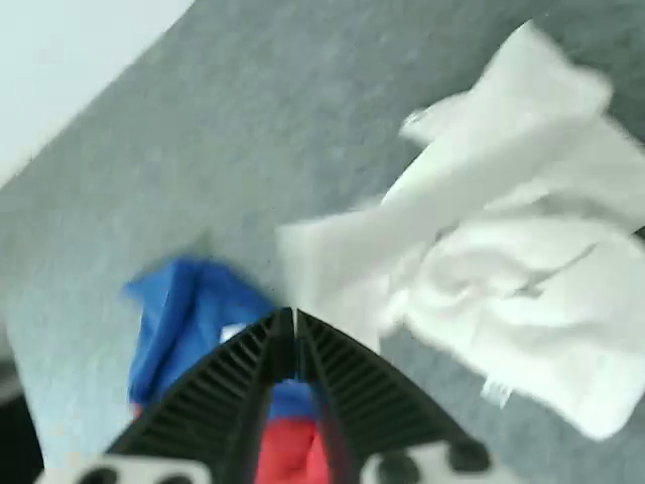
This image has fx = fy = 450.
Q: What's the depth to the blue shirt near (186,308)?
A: The depth is 32.9 centimetres.
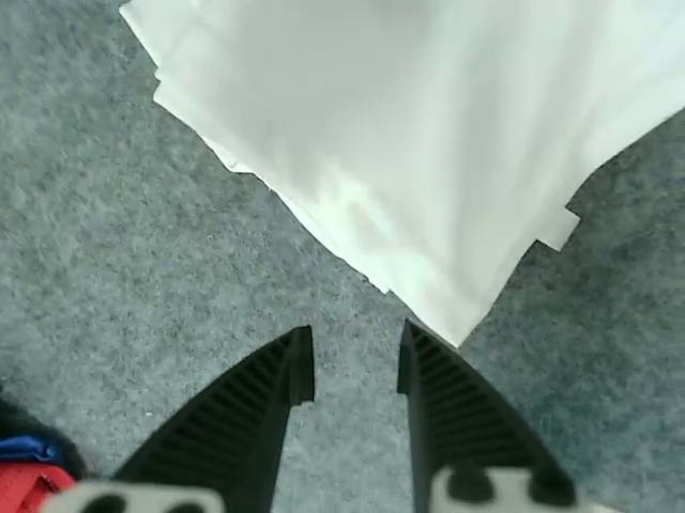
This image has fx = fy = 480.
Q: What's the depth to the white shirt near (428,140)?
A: The depth is 17.2 centimetres.
